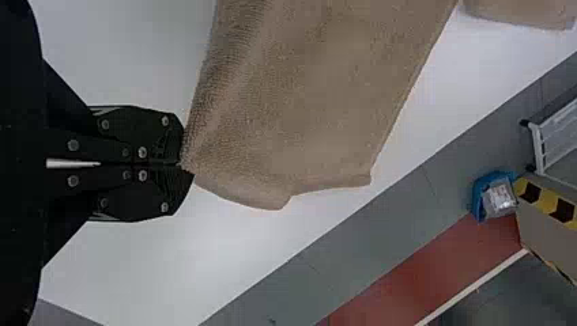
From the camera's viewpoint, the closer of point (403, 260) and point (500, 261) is point (403, 260).
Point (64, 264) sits 1.2 feet from the camera.
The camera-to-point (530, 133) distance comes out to 5.7 feet.
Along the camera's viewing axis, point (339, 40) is 1.0 feet out.
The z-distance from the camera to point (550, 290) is 9.5 feet.
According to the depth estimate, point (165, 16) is 0.9 feet from the camera.
